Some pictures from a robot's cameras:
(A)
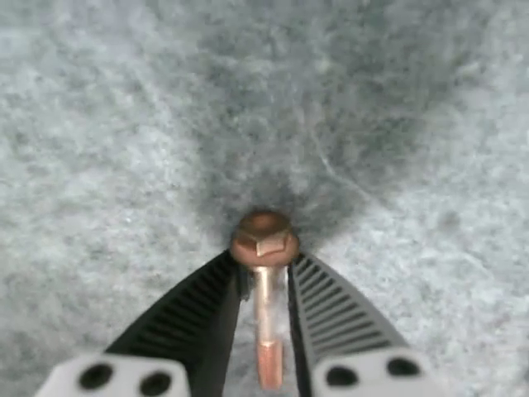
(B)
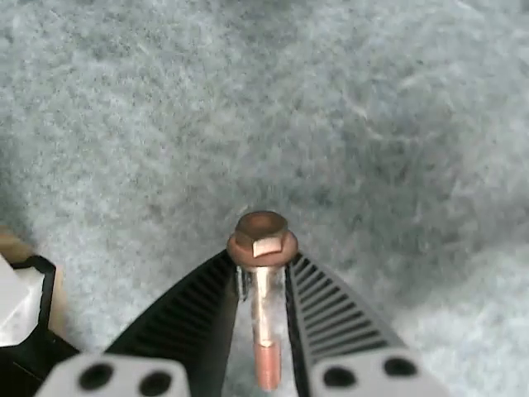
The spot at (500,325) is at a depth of 0.260 m.
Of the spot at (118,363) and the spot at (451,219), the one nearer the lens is the spot at (118,363).
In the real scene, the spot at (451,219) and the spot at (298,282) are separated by 0.157 m, point to point.
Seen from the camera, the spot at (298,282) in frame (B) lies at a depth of 0.106 m.
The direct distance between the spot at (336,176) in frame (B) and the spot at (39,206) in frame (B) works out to 0.176 m.
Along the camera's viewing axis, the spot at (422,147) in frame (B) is 0.206 m out.
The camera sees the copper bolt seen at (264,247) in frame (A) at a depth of 0.101 m.
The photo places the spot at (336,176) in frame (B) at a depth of 0.214 m.
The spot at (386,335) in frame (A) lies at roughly 0.081 m from the camera.
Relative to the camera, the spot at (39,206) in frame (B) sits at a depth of 0.222 m.
